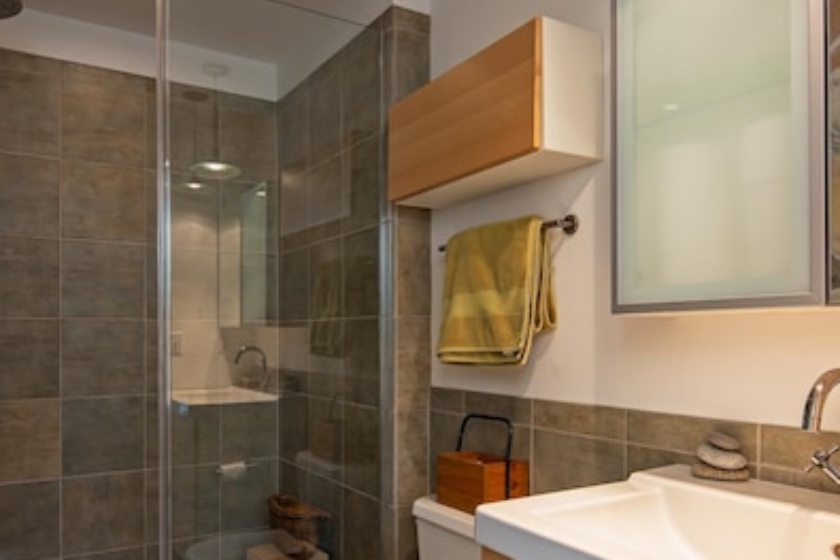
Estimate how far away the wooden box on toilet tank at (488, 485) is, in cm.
178.7
